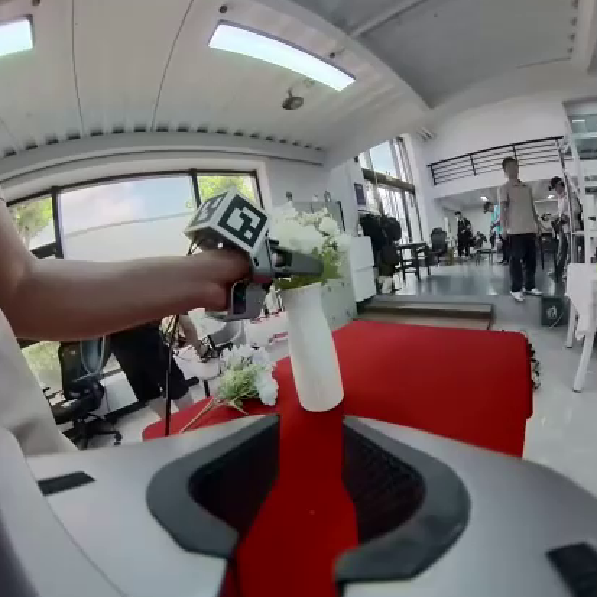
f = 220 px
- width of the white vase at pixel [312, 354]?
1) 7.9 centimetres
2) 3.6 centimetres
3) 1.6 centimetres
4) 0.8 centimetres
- 1
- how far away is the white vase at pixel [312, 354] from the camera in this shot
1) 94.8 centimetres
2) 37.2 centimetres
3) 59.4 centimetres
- 2
